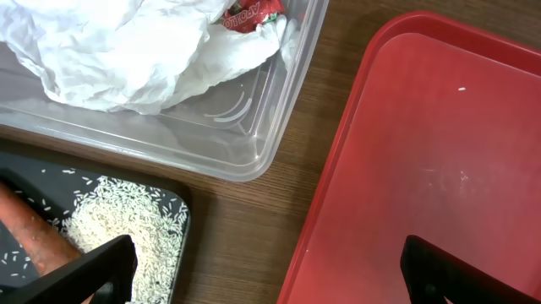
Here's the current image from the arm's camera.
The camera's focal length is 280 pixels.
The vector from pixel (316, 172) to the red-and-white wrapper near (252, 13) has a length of 6.0 in.
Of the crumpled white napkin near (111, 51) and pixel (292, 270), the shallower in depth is the crumpled white napkin near (111, 51).
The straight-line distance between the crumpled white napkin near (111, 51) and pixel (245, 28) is 3.9 in.
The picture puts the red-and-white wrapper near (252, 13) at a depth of 8.6 in.
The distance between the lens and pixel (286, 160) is 10.4 in.
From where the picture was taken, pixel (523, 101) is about 10.3 in away.
